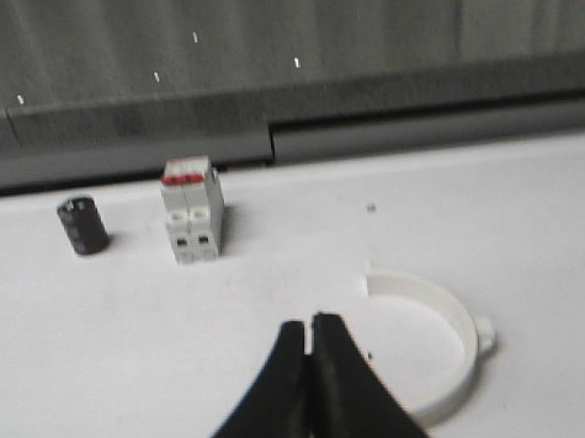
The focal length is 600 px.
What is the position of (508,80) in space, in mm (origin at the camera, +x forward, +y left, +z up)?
(539, -194, 125)

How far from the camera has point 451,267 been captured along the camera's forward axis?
0.454m

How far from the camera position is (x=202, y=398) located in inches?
15.29

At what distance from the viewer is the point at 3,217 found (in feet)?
1.936

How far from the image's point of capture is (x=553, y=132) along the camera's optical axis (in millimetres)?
591

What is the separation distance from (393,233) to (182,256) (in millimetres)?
173

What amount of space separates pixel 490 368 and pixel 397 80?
0.270 m

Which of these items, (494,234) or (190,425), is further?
(494,234)

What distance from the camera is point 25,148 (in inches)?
22.37

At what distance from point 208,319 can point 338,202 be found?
0.543 ft

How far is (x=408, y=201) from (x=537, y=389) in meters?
0.209

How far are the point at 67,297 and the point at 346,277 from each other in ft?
0.719

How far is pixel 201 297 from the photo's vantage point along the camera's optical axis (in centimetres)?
46.3

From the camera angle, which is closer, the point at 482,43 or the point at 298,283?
the point at 298,283

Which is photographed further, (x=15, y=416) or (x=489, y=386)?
(x=15, y=416)

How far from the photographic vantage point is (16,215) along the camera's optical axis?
1.932 ft

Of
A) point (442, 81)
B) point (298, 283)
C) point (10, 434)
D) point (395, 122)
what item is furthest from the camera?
point (395, 122)

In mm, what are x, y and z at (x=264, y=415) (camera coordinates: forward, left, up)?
(81, 4, -26)

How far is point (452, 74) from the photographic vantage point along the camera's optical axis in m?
0.534

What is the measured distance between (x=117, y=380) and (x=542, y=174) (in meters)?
0.390

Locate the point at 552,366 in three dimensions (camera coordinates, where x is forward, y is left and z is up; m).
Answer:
(0.373, -0.159, -0.090)

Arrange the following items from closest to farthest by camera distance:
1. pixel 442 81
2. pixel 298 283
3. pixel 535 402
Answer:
pixel 535 402 < pixel 298 283 < pixel 442 81

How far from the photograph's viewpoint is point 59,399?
403 millimetres
